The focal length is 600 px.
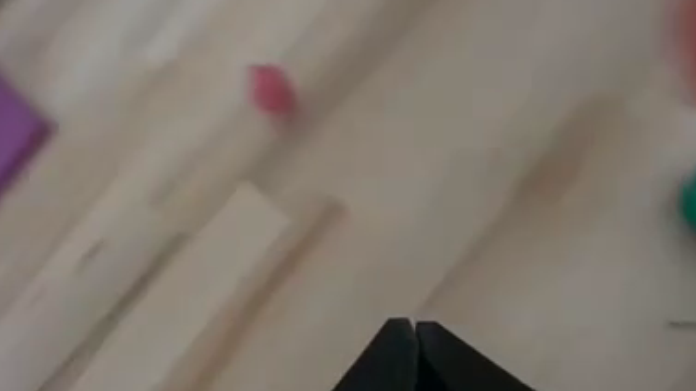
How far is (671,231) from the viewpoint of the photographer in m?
0.314

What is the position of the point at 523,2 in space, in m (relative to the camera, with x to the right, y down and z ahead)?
(0.104, -0.114, 0.364)

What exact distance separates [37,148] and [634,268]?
0.379 metres

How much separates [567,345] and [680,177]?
0.110m

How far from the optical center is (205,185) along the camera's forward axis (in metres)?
0.375

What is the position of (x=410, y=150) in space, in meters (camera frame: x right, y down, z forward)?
(0.037, -0.026, 0.354)

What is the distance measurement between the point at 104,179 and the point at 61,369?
12.2cm

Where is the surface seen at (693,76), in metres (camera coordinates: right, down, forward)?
(0.192, -0.066, 0.333)

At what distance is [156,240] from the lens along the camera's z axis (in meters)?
0.372

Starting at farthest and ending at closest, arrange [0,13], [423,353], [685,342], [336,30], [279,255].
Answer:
[0,13] → [336,30] → [279,255] → [685,342] → [423,353]

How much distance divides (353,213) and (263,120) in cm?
8.4

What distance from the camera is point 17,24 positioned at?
434 millimetres

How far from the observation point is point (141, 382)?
0.351 metres

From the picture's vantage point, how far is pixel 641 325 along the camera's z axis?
305mm

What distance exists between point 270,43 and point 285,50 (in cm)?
1.2

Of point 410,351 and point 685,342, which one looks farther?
point 685,342

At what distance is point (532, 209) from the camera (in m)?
0.332

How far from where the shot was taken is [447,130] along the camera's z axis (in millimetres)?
353

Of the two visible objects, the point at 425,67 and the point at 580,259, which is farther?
the point at 425,67

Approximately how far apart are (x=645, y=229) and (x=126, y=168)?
12.31 inches

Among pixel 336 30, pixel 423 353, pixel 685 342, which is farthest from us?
pixel 336 30

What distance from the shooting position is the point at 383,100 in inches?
14.39

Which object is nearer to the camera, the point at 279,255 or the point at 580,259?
the point at 580,259
